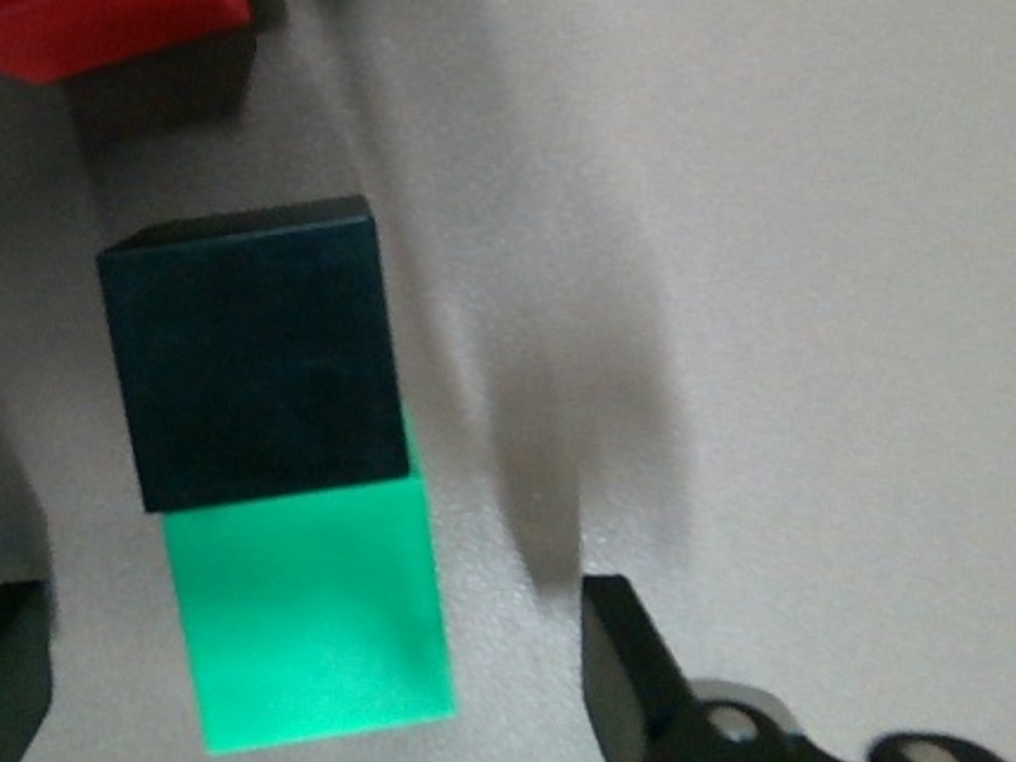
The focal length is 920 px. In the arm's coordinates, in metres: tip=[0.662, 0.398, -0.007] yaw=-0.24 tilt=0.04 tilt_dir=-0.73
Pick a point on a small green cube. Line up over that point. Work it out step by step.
Small green cube: pixel (316, 625)
Where the gripper would land: (315, 594)
Offset right in the image ≈ 0.002 m
Offset up in the image ≈ 0.019 m (measured in the arm's xy plane; from this camera angle, the point appears below the landing spot)
Image right, in the arm's axes = (cos(yaw), sin(yaw)) = (cos(-0.24), sin(-0.24)) = (0.971, -0.238)
Image up, in the arm's axes = (-sin(yaw), cos(yaw)) = (0.238, 0.971)
Move = offset right · image right + offset up · image up = 0.002 · (0.971, -0.238) + 0.019 · (0.238, 0.971) = (0.006, 0.018) m
Target = tip + move = (0.662, 0.398) + (0.006, 0.018) = (0.668, 0.416) m
Length of the move = √(0.006² + 0.018²) = 0.019 m
Already lined up (within 0.02 m)? 0.019 < 0.02, so yes
